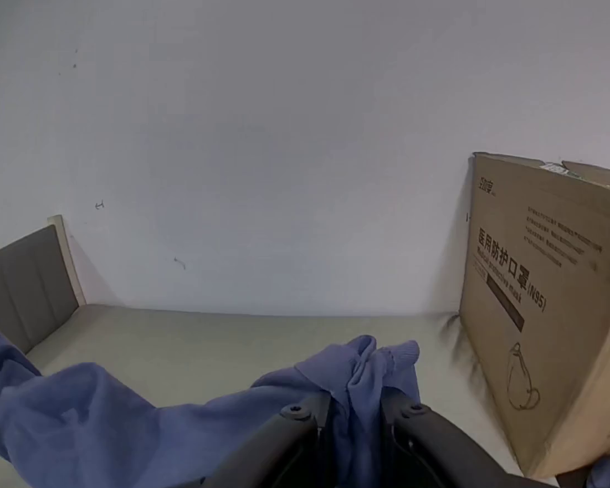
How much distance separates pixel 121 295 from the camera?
110.1 cm

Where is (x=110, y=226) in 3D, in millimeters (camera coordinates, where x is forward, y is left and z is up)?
(1014, 705, 68)

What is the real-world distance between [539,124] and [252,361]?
1.03 m

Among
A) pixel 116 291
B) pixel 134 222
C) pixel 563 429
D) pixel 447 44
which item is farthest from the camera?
pixel 116 291

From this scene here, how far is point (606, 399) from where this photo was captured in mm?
251

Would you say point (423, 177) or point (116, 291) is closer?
point (423, 177)

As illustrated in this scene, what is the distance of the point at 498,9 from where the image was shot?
23.52 inches

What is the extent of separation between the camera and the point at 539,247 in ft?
1.31

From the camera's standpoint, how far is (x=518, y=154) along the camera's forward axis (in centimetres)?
72.4

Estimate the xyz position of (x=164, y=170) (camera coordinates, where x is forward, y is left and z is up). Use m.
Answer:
(0.915, 0.440, 0.225)

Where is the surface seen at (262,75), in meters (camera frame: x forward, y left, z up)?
(0.782, 0.130, 0.456)

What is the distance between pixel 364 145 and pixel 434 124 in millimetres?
196

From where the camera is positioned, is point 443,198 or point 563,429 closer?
point 563,429

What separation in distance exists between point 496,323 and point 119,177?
1164 millimetres

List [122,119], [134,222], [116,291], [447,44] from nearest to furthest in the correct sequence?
[447,44] → [122,119] → [134,222] → [116,291]

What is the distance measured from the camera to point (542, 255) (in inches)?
15.41

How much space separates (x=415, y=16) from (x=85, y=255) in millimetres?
1379

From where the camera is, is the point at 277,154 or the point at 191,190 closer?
the point at 277,154

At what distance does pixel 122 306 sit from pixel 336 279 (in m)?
0.86

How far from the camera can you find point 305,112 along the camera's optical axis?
79.9cm

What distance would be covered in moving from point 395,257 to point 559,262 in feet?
1.81

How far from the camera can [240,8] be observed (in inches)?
28.59

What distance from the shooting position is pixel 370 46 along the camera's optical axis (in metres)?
0.71
